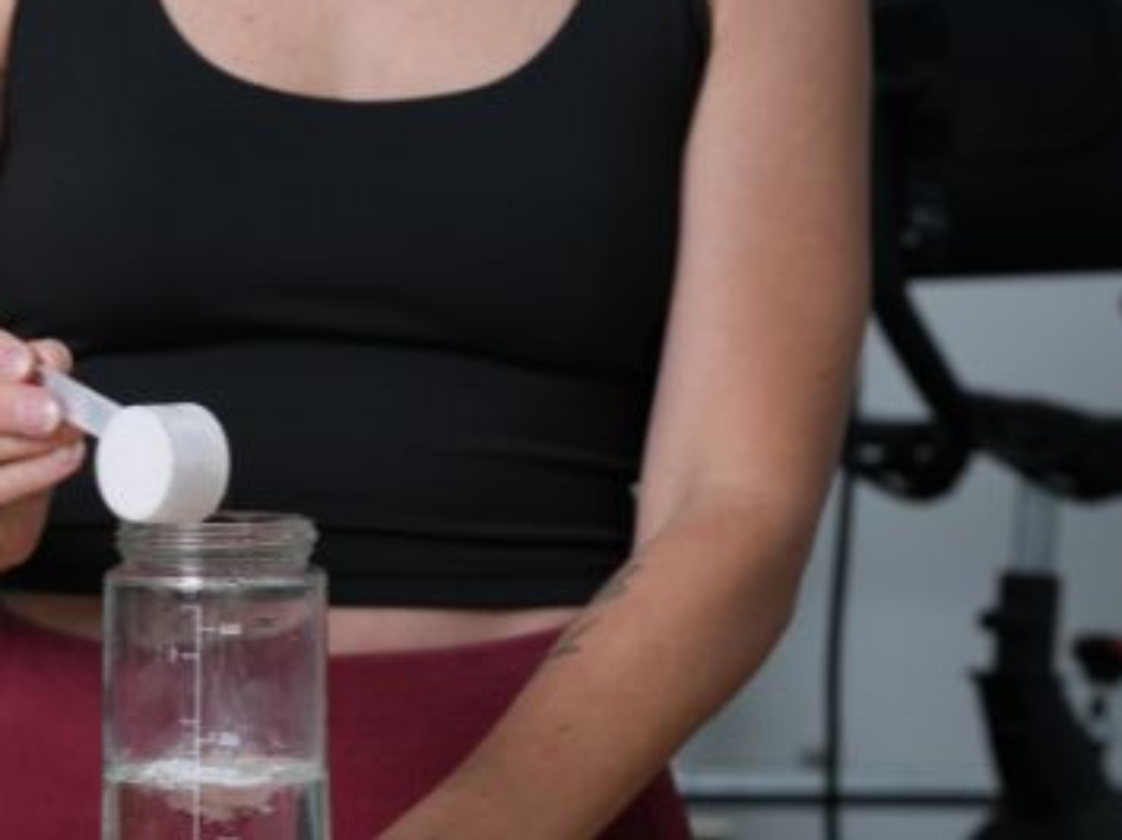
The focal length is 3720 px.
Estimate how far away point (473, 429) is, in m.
1.639
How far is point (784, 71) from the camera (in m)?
1.607
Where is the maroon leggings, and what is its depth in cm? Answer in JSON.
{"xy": [372, 784], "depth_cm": 161.9}
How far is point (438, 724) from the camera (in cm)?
161.9
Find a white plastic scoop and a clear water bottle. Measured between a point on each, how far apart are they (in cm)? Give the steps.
White plastic scoop: at (150, 451), depth ≈ 118.2 cm
Clear water bottle: at (213, 838), depth ≈ 125.9 cm
Offset across the image ≈ 12.8 cm
Depth offset = 125.9 − 118.2 = 7.7 cm
Straight-line distance = √(offset across the image² + depth offset²) = √(12.8² + 7.7²) = 14.9 cm
